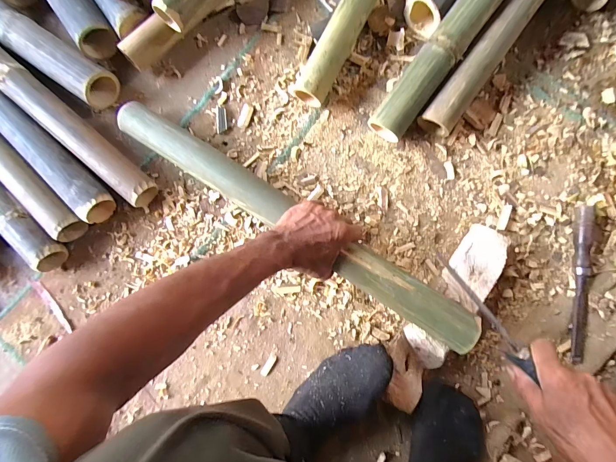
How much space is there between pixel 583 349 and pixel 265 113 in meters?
0.651

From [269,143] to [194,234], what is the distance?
21.4 centimetres

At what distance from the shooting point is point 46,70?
1.890 feet

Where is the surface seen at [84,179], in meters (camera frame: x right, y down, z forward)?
(-0.382, -0.088, 0.546)

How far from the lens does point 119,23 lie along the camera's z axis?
57.0 centimetres

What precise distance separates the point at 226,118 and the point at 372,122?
0.270 m

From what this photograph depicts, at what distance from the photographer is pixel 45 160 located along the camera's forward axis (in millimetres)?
547

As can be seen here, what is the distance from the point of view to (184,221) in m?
0.579

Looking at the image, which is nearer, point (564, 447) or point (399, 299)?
point (564, 447)

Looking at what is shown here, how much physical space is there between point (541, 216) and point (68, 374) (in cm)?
63.3

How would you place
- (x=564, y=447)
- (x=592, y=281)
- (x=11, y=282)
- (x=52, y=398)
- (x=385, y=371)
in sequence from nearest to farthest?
(x=52, y=398) < (x=564, y=447) < (x=385, y=371) < (x=592, y=281) < (x=11, y=282)

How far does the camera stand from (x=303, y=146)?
578 millimetres

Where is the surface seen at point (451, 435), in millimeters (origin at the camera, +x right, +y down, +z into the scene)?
(204, 291, 455)

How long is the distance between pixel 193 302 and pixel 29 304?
1.568 feet

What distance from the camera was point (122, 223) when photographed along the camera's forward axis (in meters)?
0.581

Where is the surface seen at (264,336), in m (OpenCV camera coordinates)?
(-0.073, 0.177, 0.538)

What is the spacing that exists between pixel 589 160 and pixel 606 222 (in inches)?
4.15

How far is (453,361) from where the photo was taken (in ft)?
1.676

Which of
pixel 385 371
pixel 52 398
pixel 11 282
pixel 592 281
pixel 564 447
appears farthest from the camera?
pixel 11 282

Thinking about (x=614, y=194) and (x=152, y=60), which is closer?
(x=614, y=194)

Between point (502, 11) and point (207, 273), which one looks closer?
point (207, 273)

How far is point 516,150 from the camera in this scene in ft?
1.782

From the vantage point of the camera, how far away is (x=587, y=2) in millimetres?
576
